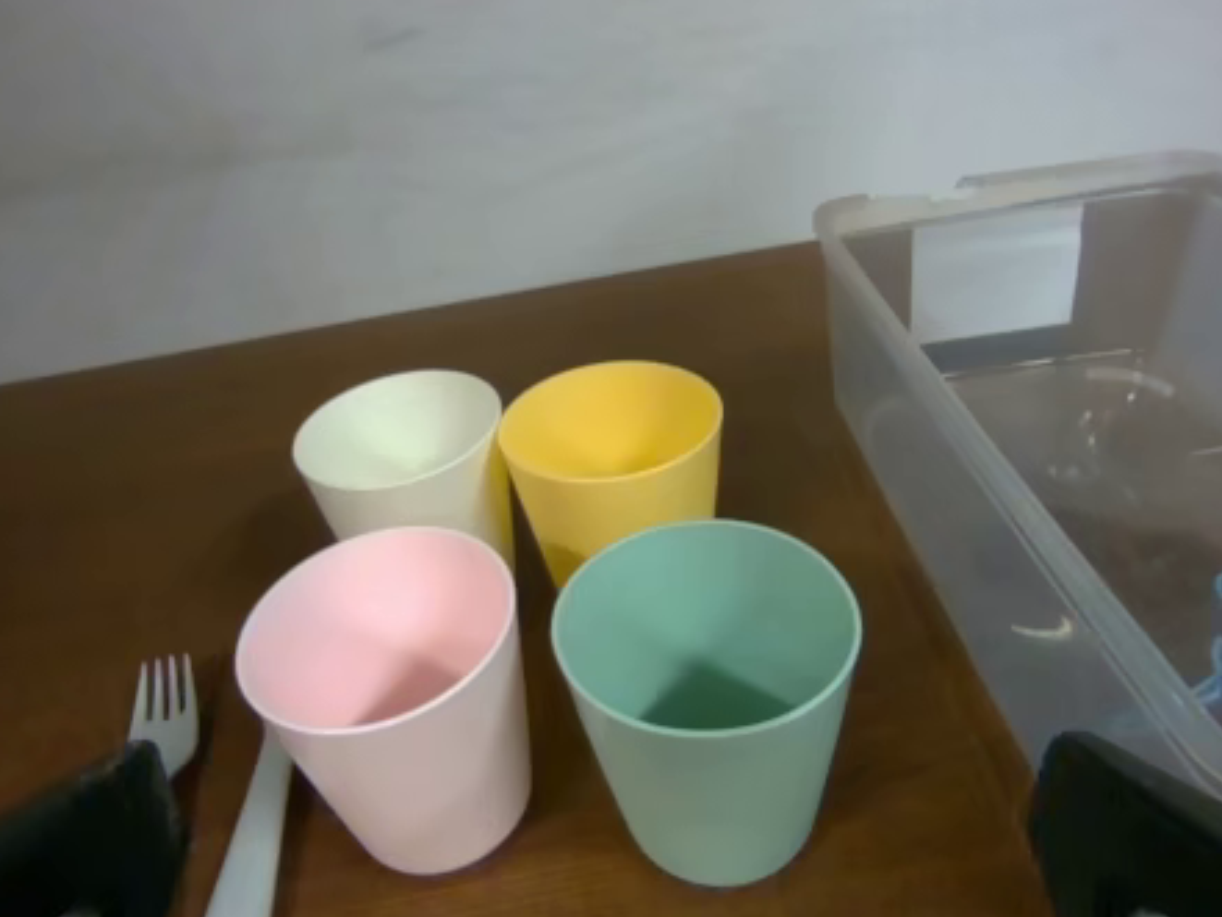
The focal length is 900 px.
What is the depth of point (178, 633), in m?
0.373
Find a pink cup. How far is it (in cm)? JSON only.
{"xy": [381, 685], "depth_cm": 28.8}
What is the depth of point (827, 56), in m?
0.563
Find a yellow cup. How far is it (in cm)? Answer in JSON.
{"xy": [616, 425], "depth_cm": 34.6}
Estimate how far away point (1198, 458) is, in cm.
38.5
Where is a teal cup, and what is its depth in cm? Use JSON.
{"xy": [707, 613], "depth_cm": 26.9}
